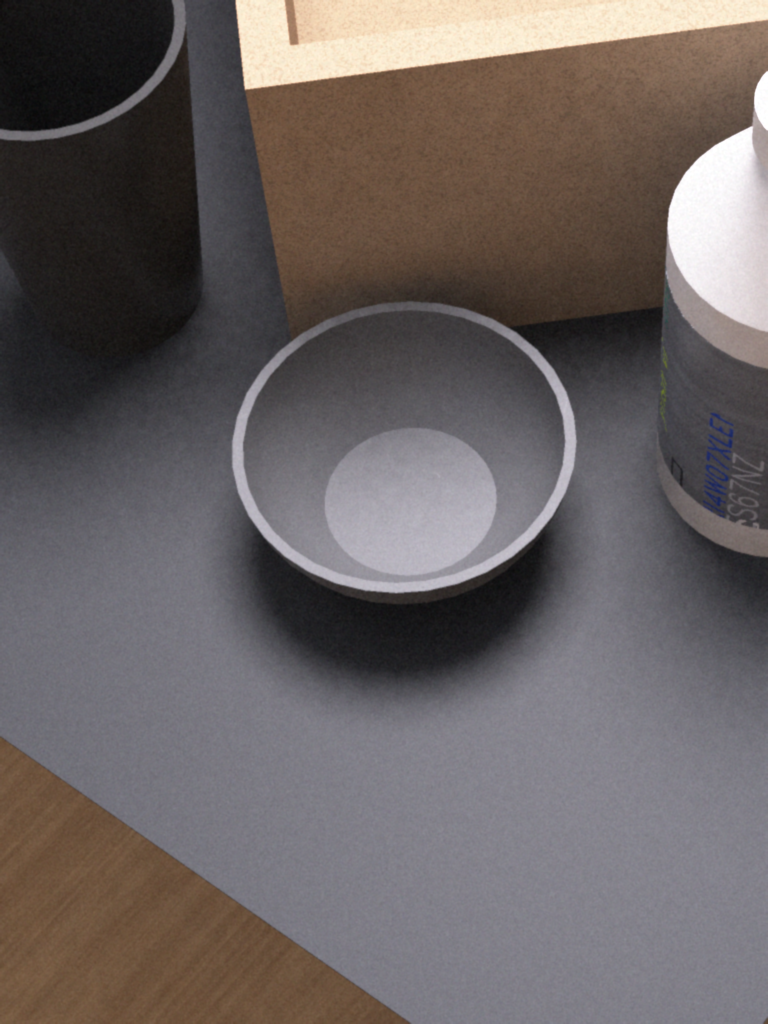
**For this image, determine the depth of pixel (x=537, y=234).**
664 millimetres.

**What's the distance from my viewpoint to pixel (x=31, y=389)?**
702 millimetres.

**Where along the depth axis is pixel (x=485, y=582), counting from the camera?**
631 millimetres.

